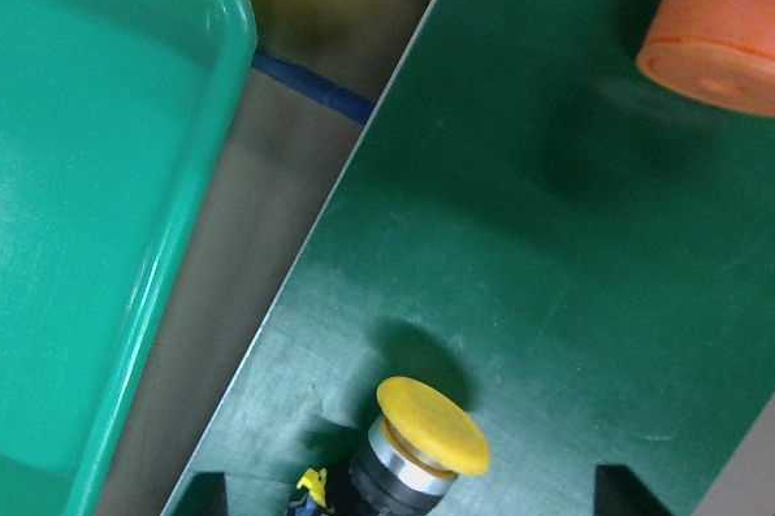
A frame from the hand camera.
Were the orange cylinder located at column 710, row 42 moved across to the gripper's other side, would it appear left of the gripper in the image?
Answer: yes
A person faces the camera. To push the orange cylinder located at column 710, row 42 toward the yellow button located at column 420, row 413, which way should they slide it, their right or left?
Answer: right
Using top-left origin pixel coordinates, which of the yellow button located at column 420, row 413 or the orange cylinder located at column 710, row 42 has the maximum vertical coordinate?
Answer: the yellow button
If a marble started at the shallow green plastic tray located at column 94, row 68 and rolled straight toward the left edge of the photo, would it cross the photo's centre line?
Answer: no
